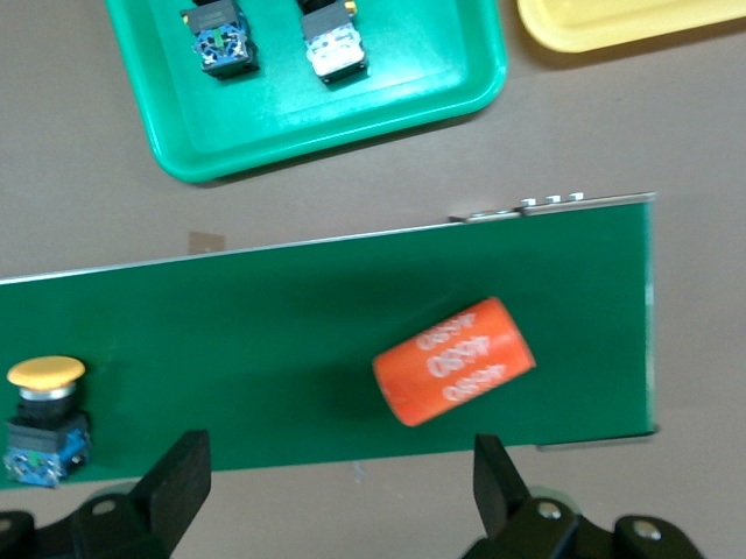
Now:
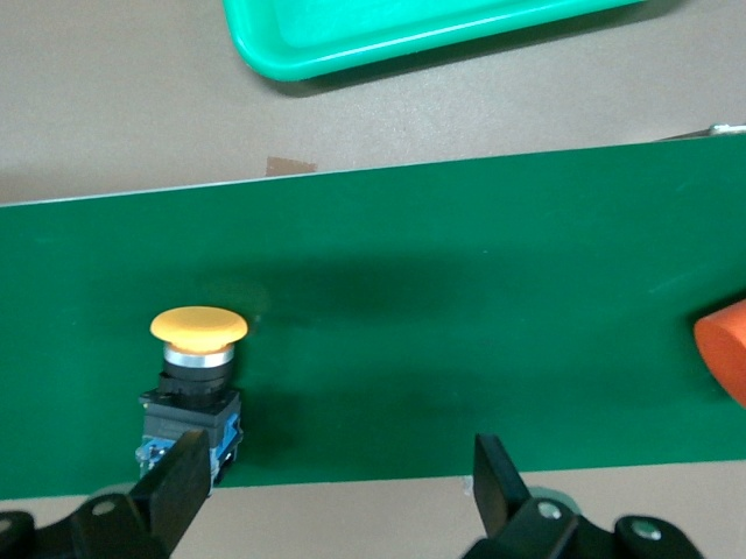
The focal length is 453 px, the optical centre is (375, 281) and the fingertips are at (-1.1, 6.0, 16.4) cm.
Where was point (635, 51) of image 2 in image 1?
[457, 146]
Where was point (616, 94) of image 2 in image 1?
[443, 177]
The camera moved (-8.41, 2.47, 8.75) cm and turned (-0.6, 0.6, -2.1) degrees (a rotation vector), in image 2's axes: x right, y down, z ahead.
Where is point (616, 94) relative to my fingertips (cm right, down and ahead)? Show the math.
Same point in image 1: (443, 177)
Lens distortion: small
Without the rotation = (443, 177) rotated by (0.6, -0.6, 2.1) degrees = (442, 175)
Parallax in x = 442 - 616 = -174 px
Pixels from centre = 442 - 375 = 67 px
Depth = (focal length · move right - pixels from centre · move ahead) / parallax = (453 · (-8.41) - 67 · 8.75) / (-174) = (-3809.73 - 586.25) / (-174) = -4395.98 / (-174) = 25.3 cm
Right of the camera ≈ 13.6 cm
Down from the camera ≈ -10.6 cm
Offset = (right, down, depth) - fingertips = (13.6, -10.6, 25.3) - (-1.1, 6.0, 16.4) = (14.7, -16.6, 8.9) cm
Is that point where the fingertips would close? no
